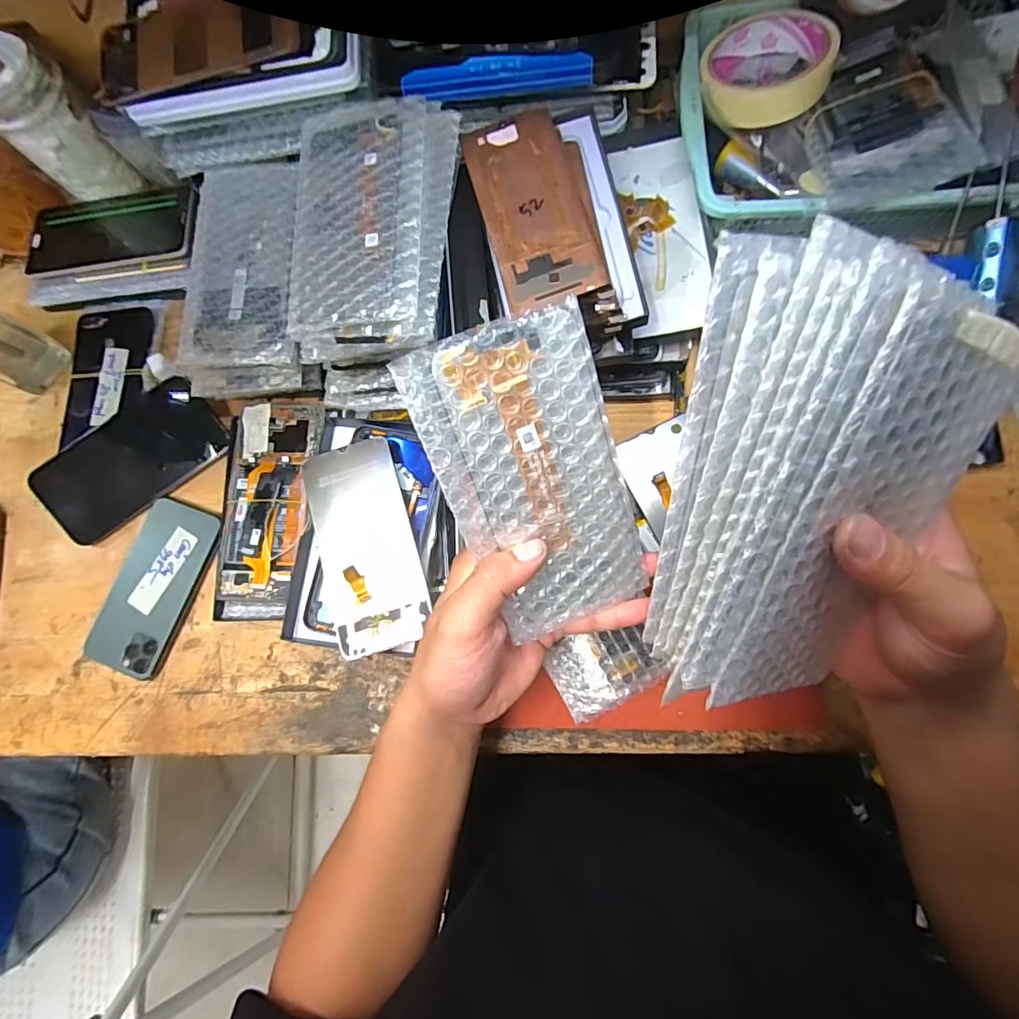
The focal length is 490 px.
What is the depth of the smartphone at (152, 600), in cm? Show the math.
Edges: (197, 506), (116, 672)
True size across the view: about 15.6 cm
Size in pixels = sqrt((197 - 116)^2 + (672 - 506)^2) = 185 px
Depth = focal length * true size / size in pixels = 490 * 15.6 / 185 = 41.3 cm
